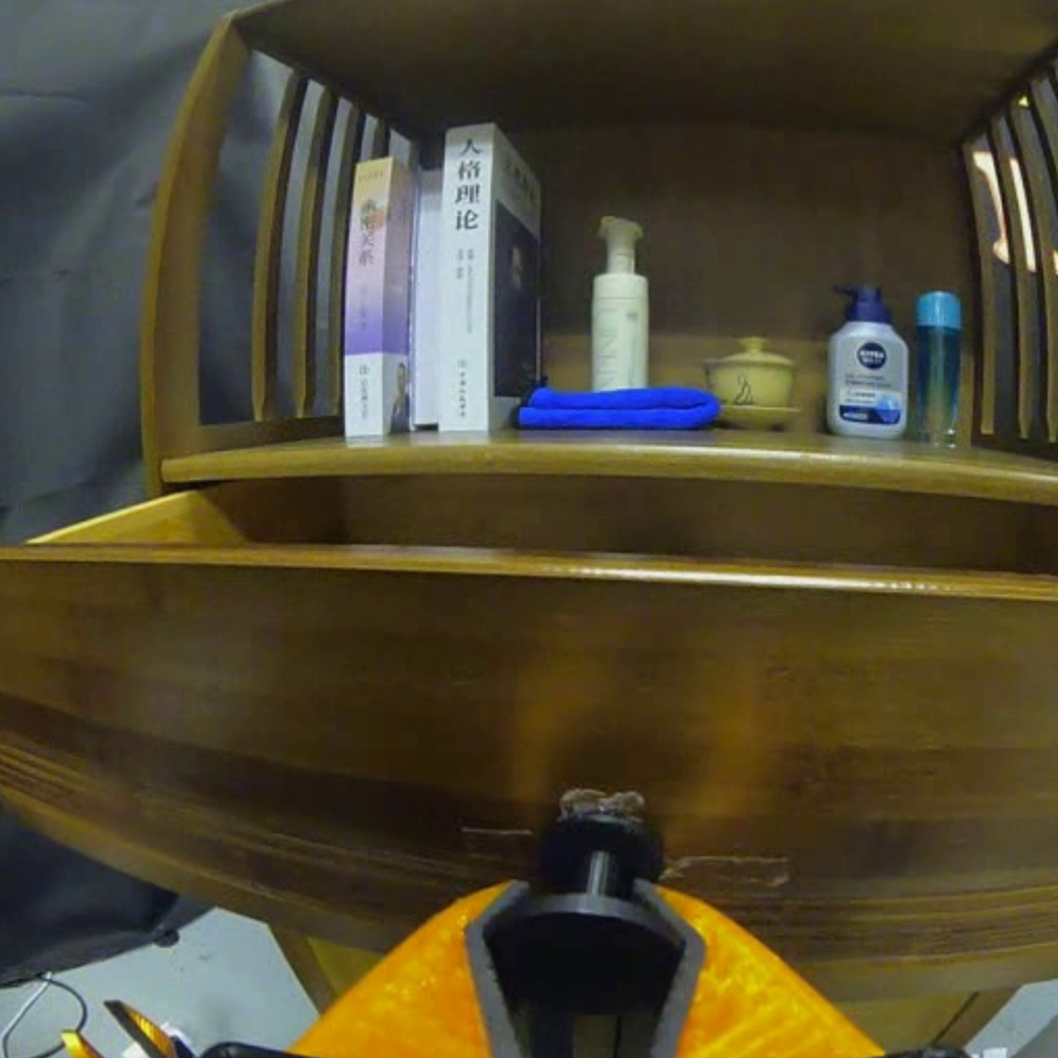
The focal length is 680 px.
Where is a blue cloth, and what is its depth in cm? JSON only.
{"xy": [662, 404], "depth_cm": 43.0}
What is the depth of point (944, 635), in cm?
12.0
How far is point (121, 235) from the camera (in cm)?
58.7
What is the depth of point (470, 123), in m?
0.463
